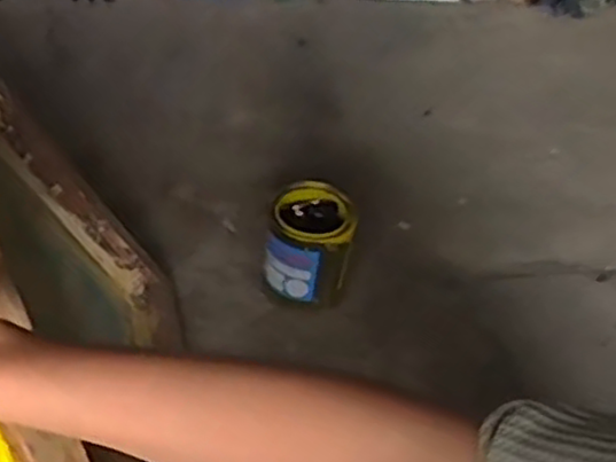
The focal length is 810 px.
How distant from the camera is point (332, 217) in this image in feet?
3.375

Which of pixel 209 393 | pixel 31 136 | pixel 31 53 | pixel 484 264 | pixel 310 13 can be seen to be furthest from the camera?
pixel 310 13

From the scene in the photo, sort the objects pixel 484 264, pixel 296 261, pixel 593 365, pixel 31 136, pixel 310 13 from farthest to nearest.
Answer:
1. pixel 310 13
2. pixel 484 264
3. pixel 593 365
4. pixel 296 261
5. pixel 31 136

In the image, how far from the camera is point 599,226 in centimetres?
128.7

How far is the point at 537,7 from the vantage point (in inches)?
73.75

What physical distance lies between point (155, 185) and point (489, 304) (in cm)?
61.9

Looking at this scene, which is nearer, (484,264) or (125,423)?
(125,423)

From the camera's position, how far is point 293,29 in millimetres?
1679

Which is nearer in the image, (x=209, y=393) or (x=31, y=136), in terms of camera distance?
(x=209, y=393)

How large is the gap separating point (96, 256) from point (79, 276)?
0.064m

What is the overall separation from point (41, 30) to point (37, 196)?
0.591m

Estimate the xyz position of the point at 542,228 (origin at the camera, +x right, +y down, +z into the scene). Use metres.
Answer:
(0.370, -0.003, 1.275)

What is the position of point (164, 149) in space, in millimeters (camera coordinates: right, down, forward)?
(-243, -138, 1369)

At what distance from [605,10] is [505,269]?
112.6 centimetres

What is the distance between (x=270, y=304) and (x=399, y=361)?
0.179 metres

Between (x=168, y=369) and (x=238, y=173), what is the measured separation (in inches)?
40.36

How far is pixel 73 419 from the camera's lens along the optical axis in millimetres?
349

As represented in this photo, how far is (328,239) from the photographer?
0.950 metres

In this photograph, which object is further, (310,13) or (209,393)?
(310,13)

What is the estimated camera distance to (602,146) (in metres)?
1.412

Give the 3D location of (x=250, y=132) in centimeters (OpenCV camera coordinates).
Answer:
(-9.5, -16.2, 133.4)

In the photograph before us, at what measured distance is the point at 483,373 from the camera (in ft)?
3.372

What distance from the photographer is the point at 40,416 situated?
0.350 m
